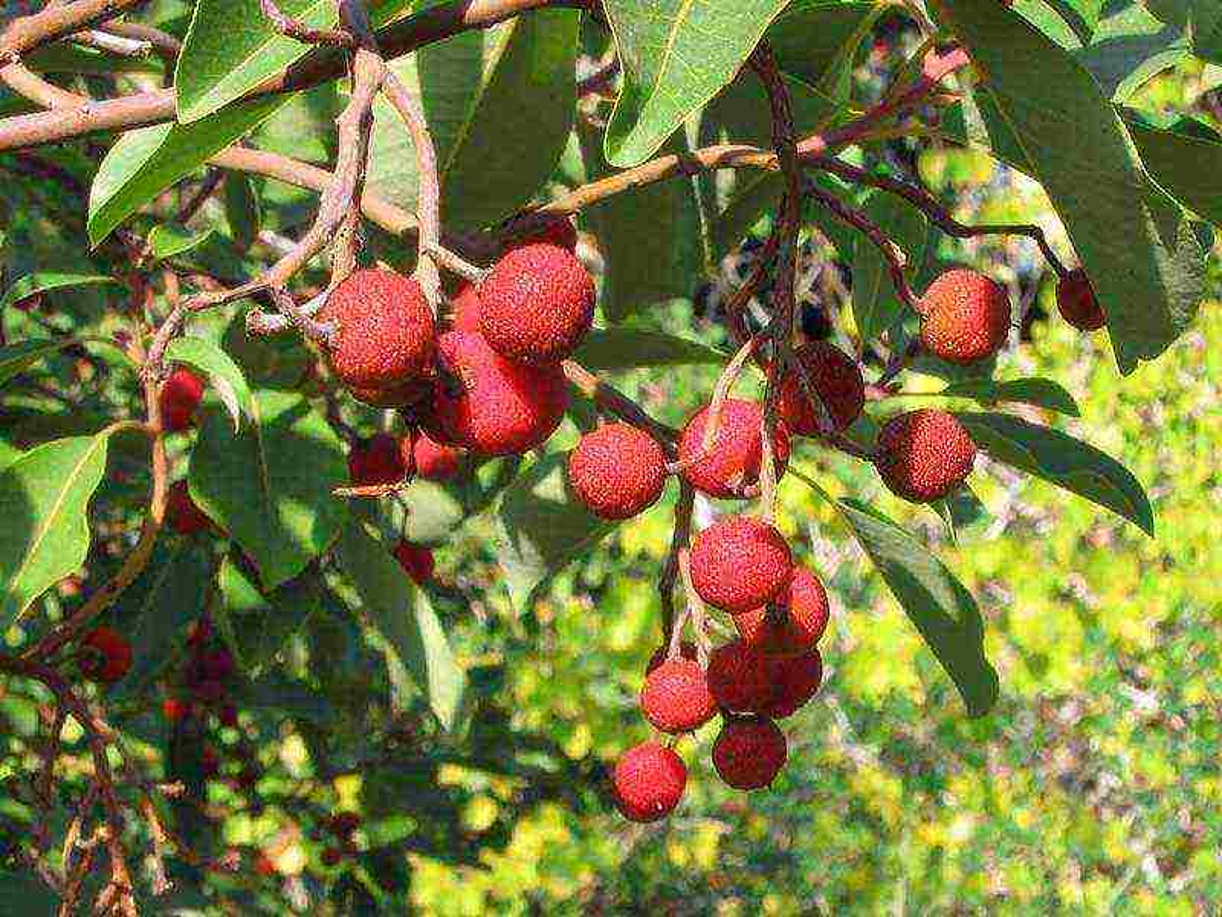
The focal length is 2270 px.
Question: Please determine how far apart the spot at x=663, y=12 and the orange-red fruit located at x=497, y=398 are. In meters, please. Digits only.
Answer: 0.067

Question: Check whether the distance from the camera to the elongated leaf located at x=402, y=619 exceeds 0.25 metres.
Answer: yep

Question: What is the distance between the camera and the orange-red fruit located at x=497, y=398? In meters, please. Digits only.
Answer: 0.360

